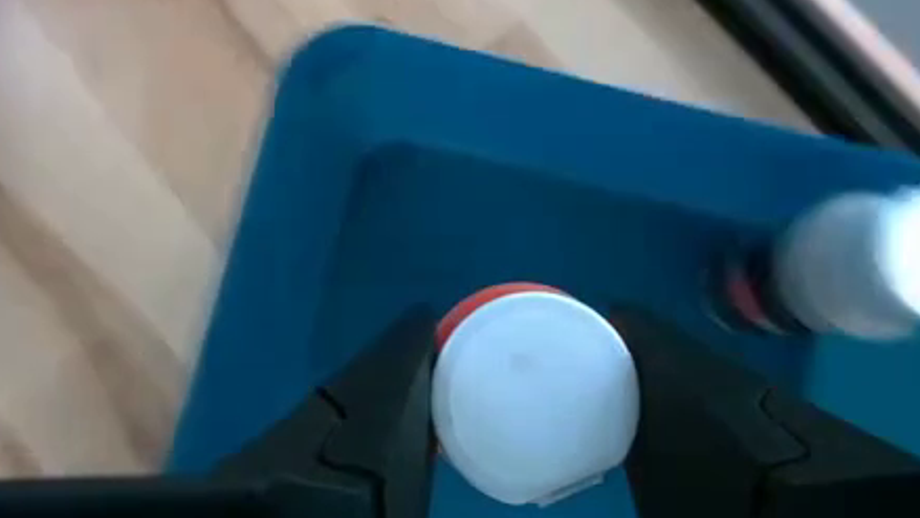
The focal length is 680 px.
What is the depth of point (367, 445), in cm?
6.3
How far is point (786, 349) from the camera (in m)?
0.225
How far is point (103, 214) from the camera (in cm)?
23.1
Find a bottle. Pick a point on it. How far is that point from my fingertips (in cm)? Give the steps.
Where the fingertips would meet: pixel (538, 336), depth ≈ 10.9 cm
Bottle: pixel (887, 265), depth ≈ 13.0 cm
Ahead = object depth - fingertip depth = 13.0 - 10.9 = 2.1 cm
Right of the fingertips ≈ 6.9 cm
Down from the fingertips ≈ -1.0 cm
Straight-line distance = sqrt(ahead^2 + right^2 + down^2) = sqrt(2.1^2 + 6.9^2 + (-1.0)^2) = 7.3 cm
